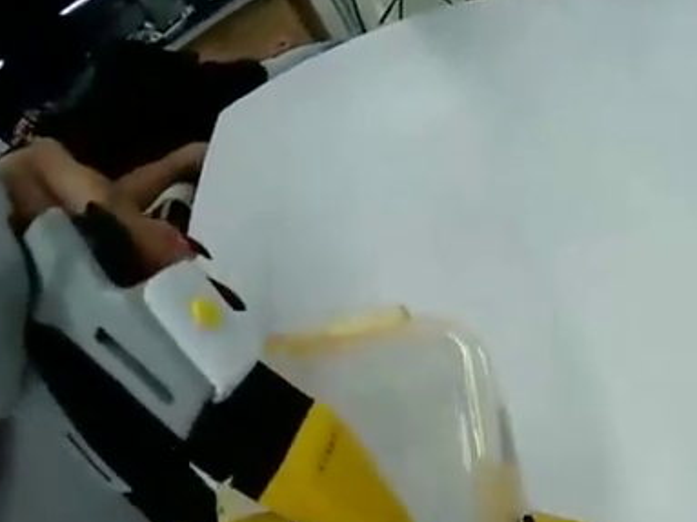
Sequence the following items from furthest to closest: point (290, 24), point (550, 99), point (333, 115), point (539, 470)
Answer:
point (290, 24) > point (333, 115) > point (550, 99) > point (539, 470)

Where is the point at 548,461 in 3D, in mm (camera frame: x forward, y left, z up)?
(142, -92, -91)

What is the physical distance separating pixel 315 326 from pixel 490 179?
0.15m

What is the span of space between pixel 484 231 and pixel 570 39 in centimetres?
26.1

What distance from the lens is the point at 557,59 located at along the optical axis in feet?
0.92

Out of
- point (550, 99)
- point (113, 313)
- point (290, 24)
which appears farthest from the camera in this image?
point (290, 24)

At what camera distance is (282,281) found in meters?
0.28

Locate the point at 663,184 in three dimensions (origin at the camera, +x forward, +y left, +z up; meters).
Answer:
(0.181, -0.194, 0.060)

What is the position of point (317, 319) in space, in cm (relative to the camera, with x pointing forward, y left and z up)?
(24.4, 2.0, -3.7)

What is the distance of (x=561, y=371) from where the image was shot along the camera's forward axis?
6.32 inches

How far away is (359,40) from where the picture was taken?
45.1 centimetres

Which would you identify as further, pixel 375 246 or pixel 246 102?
pixel 246 102

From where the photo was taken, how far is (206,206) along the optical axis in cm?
39.0

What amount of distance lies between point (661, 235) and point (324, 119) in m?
0.31

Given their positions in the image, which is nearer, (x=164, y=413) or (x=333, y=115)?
(x=164, y=413)

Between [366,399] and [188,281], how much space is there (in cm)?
14.5

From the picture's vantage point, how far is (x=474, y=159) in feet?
0.84

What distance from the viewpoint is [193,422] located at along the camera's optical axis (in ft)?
0.26

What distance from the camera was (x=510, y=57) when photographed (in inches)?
12.04

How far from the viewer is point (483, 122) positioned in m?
0.27

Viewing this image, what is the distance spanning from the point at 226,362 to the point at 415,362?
0.14m

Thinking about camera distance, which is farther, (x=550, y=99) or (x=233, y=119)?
(x=233, y=119)

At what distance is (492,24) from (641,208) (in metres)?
0.29
